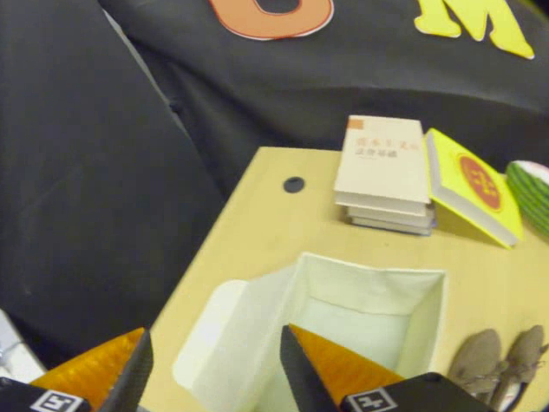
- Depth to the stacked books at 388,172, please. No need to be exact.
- That's 47 cm.
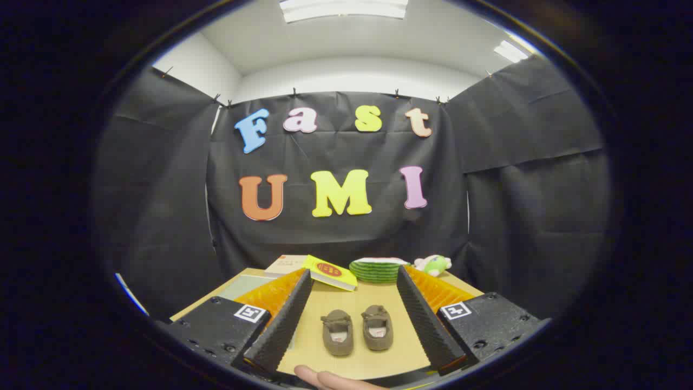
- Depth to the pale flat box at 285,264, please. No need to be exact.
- That's 78 cm.
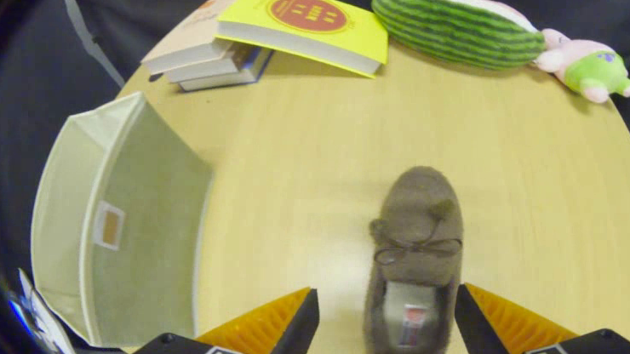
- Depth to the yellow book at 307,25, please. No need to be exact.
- That's 36 cm.
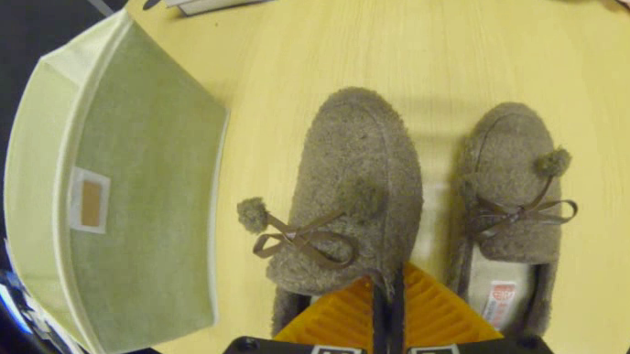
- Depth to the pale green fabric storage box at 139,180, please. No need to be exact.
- That's 18 cm.
